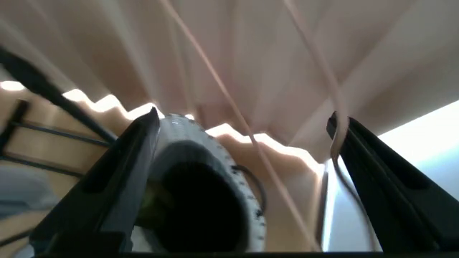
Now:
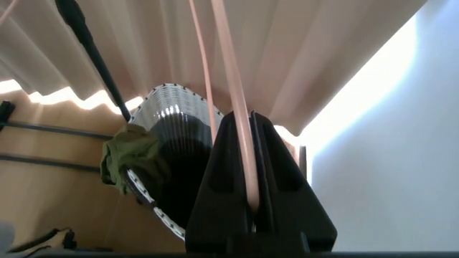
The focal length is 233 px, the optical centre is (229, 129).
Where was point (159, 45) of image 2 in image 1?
[168, 65]
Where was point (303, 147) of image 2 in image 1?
[326, 174]
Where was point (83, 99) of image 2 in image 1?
[94, 101]
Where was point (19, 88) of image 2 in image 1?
hidden
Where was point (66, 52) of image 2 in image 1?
[71, 62]
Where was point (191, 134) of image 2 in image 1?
[201, 158]
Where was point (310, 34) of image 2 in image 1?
[352, 73]
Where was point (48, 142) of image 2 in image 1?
[59, 146]
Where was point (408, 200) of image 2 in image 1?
out of view
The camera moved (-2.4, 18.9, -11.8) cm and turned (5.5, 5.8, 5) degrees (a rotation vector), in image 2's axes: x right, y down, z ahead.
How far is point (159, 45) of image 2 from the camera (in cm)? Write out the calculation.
Same point in image 1: (168, 65)
Lens distortion: small
With the camera's turn undone = (168, 65) rotated by (-5.5, -5.8, -5) degrees = (139, 93)
Disparity in y = 93 - 45 = 48 px
Pixels from centre = 93 - 129 = -36 px
Depth = (focal length · move down - pixels from centre · move ahead) / disparity = (233 · 18.9 - (-36) · (-11.8)) / 48 = (4403.7 - 424.8) / 48 = 3978.9 / 48 = 82.9 cm
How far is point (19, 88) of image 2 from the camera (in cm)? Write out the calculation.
Same point in image 1: hidden, so can't triangulate
Depth ≈ 115.6 cm
